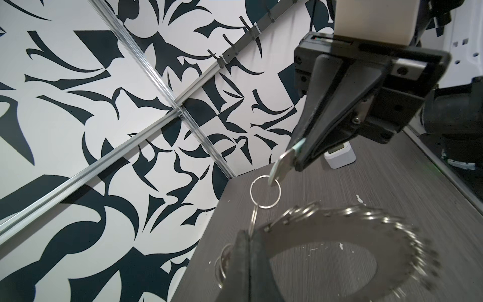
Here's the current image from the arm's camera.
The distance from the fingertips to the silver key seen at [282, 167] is 5 cm.
